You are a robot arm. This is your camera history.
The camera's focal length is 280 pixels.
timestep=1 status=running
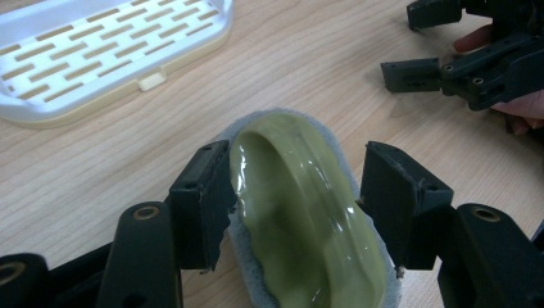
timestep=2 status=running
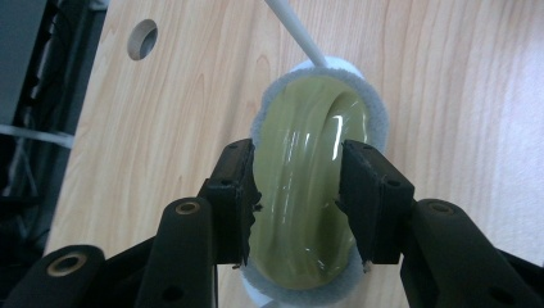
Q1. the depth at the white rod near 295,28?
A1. The camera is 6 in from the white rod near 295,28.

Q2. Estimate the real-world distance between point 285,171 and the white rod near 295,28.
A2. roughly 3 in

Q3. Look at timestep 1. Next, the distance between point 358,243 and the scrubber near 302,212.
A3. Around 1 in.

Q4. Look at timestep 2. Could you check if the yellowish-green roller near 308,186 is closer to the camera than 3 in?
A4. No

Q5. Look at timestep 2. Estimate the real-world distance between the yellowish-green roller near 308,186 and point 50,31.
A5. They're about 100 in apart.

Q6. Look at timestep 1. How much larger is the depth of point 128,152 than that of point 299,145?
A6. By about 2 in.

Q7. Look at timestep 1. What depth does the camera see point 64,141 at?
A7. Estimated at 7 in.

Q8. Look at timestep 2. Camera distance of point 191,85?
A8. Somewhere near 11 in.

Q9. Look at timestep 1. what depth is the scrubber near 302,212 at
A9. Estimated at 4 in.

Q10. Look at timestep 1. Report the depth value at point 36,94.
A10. It's roughly 6 in from the lens.

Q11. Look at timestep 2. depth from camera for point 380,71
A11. Roughly 7 in.

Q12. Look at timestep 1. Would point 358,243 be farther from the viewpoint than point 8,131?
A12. No

